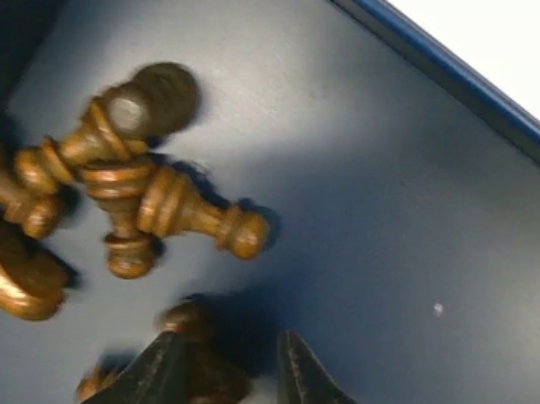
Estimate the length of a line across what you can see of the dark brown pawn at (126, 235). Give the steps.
True size ~ 2.7 cm
Edges: (118, 162), (131, 278)
Size in pixels = sqrt((131 - 118)**2 + (278 - 162)**2) = 117 px
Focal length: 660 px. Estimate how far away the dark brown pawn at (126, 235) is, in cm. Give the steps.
Distance = focal length * true size / size in pixels = 660 * 2.7 / 117 = 15.2 cm
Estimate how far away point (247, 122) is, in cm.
14.9
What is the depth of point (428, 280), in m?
0.153
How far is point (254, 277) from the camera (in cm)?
15.8
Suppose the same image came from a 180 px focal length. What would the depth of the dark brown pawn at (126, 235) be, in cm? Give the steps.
Distance = focal length * true size / size in pixels = 180 * 2.7 / 117 = 4.2 cm
